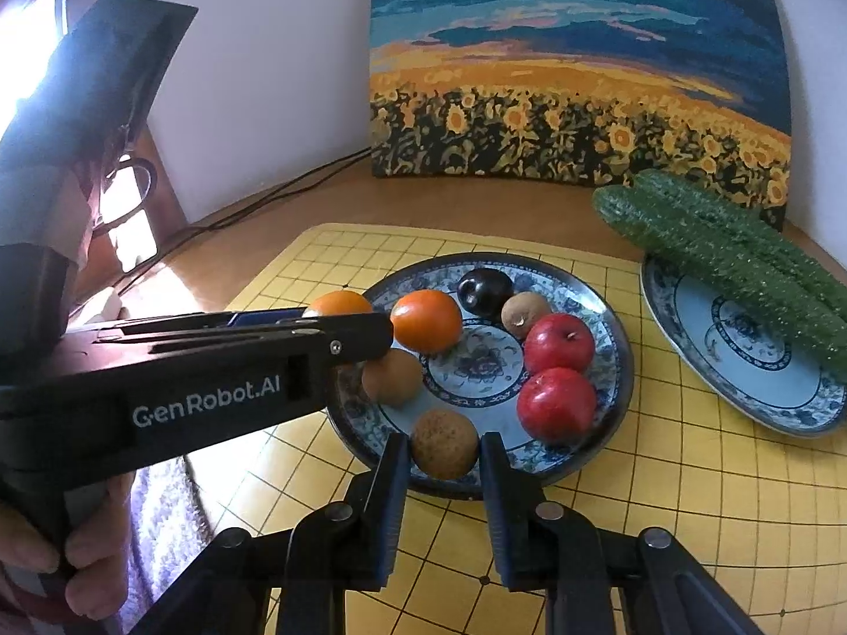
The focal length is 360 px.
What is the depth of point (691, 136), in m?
0.254
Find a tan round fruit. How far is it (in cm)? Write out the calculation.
Position in the image: (525, 308)
Edges: (506, 329), (541, 294)
Size in the image = √((541 − 506)² + (329 − 294)²) = 49 px
True size ≈ 2.4 cm
Depth = focal length × true size ÷ size in the image = 360 × 2.4 ÷ 49 = 17.6 cm
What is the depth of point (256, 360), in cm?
6.3
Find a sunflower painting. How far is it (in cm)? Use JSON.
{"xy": [570, 71], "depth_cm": 26.3}
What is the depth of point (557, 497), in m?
0.130
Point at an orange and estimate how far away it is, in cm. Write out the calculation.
Position in the image: (427, 318)
Edges: (422, 290), (430, 354)
Size in the image = √((430 − 422)² + (354 − 290)²) = 64 px
True size ≈ 3.0 cm
Depth = focal length × true size ÷ size in the image = 360 × 3.0 ÷ 64 = 16.9 cm
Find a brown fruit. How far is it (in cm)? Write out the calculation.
Position in the image: (444, 439)
Edges: (439, 478), (449, 410)
Size in the image = √((449 − 439)² + (478 − 410)²) = 69 px
True size ≈ 2.3 cm
Depth = focal length × true size ÷ size in the image = 360 × 2.3 ÷ 69 = 12.0 cm
